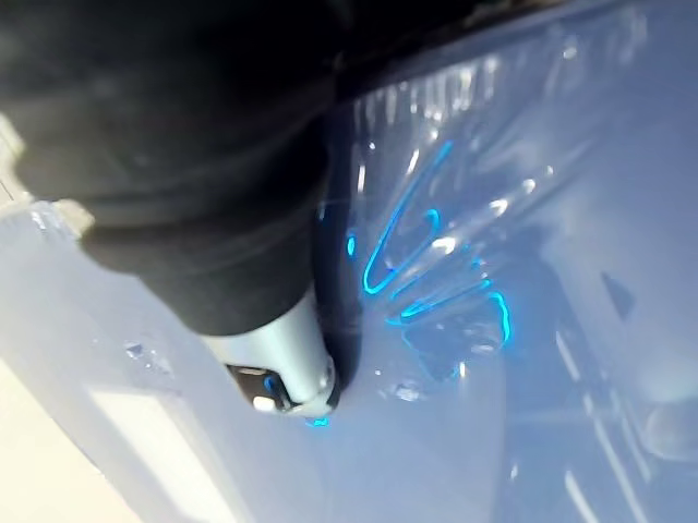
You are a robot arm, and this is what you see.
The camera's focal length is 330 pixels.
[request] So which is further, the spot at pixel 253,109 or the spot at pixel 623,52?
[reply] the spot at pixel 623,52
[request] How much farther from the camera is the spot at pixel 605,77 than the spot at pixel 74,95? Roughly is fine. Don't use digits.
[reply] two inches
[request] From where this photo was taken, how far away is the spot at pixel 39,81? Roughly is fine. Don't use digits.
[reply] four inches
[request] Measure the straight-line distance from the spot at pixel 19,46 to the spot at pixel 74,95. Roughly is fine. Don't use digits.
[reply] one inch
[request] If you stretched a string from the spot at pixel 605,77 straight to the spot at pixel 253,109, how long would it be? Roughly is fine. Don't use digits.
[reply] six inches
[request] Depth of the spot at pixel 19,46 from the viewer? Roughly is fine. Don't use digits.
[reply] four inches
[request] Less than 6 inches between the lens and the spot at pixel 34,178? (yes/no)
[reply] yes
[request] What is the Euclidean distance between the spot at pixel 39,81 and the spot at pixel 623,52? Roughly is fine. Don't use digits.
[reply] nine inches
